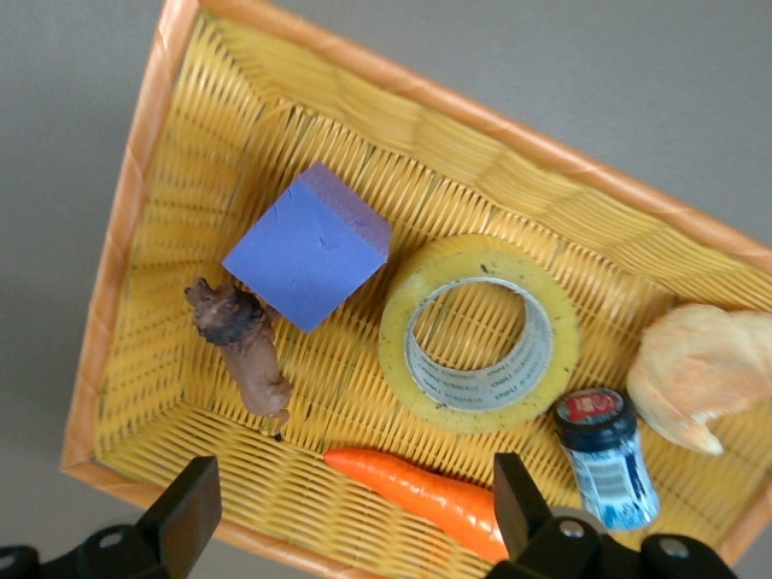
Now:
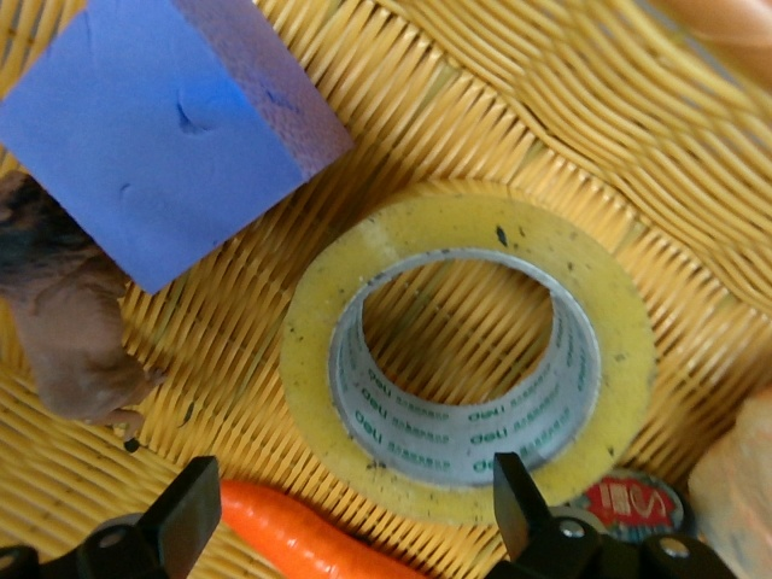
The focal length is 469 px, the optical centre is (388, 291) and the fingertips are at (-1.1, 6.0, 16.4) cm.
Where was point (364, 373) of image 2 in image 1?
[420, 359]
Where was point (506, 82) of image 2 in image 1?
[470, 182]
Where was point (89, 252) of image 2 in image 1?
[263, 318]
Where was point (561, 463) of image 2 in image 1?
[542, 383]
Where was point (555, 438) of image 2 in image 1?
[536, 370]
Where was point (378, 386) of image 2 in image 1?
[430, 365]
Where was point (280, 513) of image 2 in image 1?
[381, 461]
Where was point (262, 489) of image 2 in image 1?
[364, 450]
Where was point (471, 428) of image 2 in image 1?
[490, 379]
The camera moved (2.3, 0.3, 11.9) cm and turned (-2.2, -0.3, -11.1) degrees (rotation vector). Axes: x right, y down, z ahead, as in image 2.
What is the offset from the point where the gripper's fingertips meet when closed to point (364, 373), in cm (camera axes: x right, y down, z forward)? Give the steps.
Same point in image 1: (420, 359)
Lens distortion: small
Corrected for the turn = (420, 359) rotated by (2.2, 0.3, 11.1) degrees = (410, 346)
Shift in x = 410 - 364 = 46 px
Pixels from centre = 410 - 388 = 22 px
Depth = (focal length * move right - pixels from centre * move ahead) / shift = (469 * 2.3 - 22 * 11.9) / 46 = (1078.7 - 261.8) / 46 = 816.9 / 46 = 17.8 cm
Right of the camera = (x - centre x) * depth / focal length = (364 - 388) * 17.8 / 469 = -0.9 cm
Down from the camera = (y - centre y) * depth / focal length = (373 - 291) * 17.8 / 469 = 3.1 cm
Offset = (right, down, depth) - fingertips = (-0.9, 3.1, 17.8) - (-1.1, 6.0, 16.4) = (0.2, -2.9, 1.4) cm
If I closed now, would that point be between the fingertips? no
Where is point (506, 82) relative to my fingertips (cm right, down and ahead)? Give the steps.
Same point in image 1: (470, 182)
Lens distortion: small
Corrected for the turn = (470, 182) rotated by (2.2, 0.3, 11.1) degrees = (495, 181)
Shift in y = 181 - 82 = 99 px
Pixels from centre = 181 - 291 = -110 px
Depth = (focal length * move down - pixels from centre * move ahead) / shift = (469 * 0.3 - (-110) * 11.9) / 99 = (140.7 - (-1309)) / 99 = 1449.7 / 99 = 14.6 cm
Right of the camera = (x - centre x) * depth / focal length = (506 - 388) * 14.6 / 469 = 3.7 cm
Down from the camera = (y - centre y) * depth / focal length = (82 - 291) * 14.6 / 469 = -6.5 cm
Offset = (right, down, depth) - fingertips = (3.7, -6.5, 14.6) - (-1.1, 6.0, 16.4) = (4.8, -12.5, -1.8) cm
If I closed now, would that point be between the fingertips? no
